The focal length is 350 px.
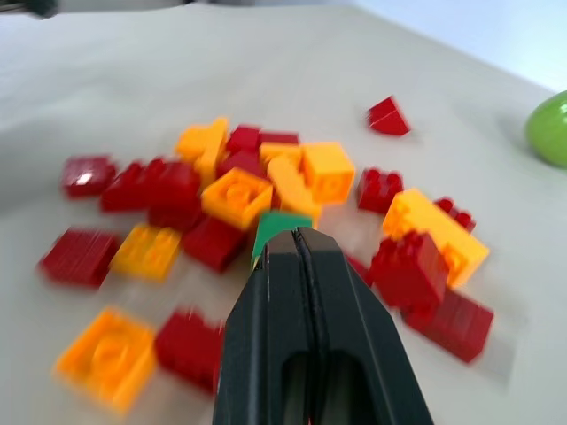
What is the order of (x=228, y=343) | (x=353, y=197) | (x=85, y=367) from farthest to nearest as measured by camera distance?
1. (x=353, y=197)
2. (x=85, y=367)
3. (x=228, y=343)

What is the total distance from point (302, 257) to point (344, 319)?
0.057 ft

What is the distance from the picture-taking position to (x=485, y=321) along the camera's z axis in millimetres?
181

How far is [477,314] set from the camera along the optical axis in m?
0.184

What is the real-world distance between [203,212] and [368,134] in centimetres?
20.3

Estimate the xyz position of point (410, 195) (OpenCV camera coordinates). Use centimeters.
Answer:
(8.5, -1.1, 22.6)

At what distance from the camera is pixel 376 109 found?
34.9 cm

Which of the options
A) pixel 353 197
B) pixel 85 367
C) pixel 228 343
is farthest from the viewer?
pixel 353 197

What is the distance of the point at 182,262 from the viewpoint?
20.1cm

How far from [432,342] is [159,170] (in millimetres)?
180

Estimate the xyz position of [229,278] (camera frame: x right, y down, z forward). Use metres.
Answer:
(-0.028, 0.038, 0.198)

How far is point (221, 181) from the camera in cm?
20.3

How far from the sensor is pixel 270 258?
0.238 feet

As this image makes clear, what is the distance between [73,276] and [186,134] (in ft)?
0.398

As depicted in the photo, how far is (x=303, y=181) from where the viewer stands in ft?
0.724

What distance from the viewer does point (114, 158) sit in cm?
25.9

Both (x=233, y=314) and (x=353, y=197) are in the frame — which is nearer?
(x=233, y=314)

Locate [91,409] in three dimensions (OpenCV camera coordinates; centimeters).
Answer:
(-7.1, 7.5, 13.1)

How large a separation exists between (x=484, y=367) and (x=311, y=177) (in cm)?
14.5

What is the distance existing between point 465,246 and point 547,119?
0.786 ft

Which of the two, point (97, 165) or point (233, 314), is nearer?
point (233, 314)

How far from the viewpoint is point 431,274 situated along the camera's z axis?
0.172 m

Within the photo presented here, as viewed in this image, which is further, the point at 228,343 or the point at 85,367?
the point at 85,367
